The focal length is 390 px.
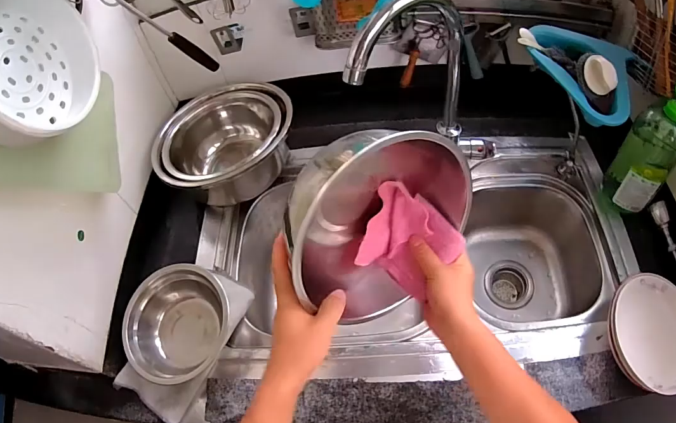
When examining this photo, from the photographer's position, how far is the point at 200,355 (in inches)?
21.76

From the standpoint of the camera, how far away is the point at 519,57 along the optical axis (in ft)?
2.436

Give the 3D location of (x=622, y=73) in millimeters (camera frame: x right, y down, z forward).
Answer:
(493, -265, 522)

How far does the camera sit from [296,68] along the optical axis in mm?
809

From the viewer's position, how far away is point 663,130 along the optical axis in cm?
47.3

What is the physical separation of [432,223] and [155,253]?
540 mm

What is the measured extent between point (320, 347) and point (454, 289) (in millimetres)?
157

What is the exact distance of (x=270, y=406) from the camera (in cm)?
32.2

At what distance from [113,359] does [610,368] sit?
80.8 cm

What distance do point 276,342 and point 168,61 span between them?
0.708 meters

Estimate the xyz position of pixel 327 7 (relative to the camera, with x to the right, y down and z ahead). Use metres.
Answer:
(-0.019, -0.363, 0.622)

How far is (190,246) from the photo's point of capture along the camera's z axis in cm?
71.0

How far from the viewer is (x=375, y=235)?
0.447m

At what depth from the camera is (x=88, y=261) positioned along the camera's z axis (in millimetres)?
526

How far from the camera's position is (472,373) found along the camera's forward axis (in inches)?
14.35

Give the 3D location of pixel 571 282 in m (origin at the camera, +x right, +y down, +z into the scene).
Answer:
(0.479, 0.129, 0.685)

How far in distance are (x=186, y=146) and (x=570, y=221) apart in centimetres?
75.8
